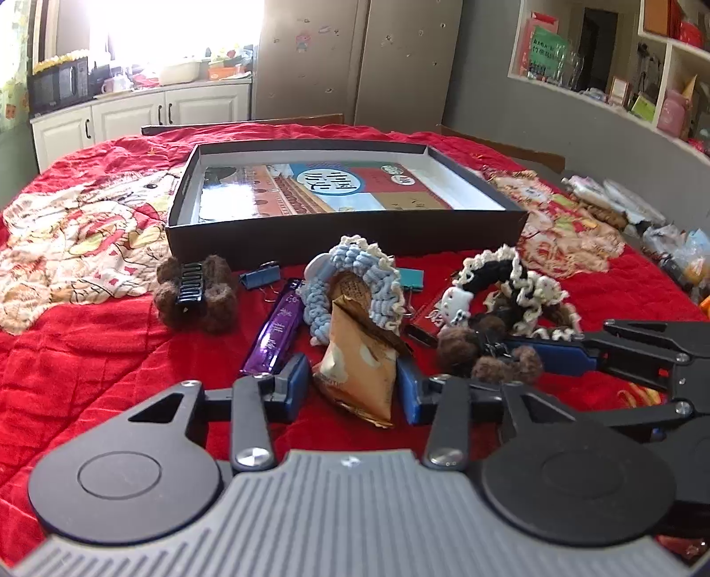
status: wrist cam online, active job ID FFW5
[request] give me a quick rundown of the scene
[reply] A gripper is working over a table with a red patterned cloth, with hair accessories and small packets in front of a black-rimmed tray. Behind the table there's a kitchen area with cabinets, a large metallic fridge and a bright window. Open shelves with assorted items are on the right.
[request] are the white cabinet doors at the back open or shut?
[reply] shut
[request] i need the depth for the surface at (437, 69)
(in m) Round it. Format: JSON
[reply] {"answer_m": 1.31}
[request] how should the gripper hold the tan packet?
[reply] gently, so it doesn't crush or tear
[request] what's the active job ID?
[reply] FFW5
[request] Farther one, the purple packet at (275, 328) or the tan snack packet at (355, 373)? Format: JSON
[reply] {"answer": "purple packet"}
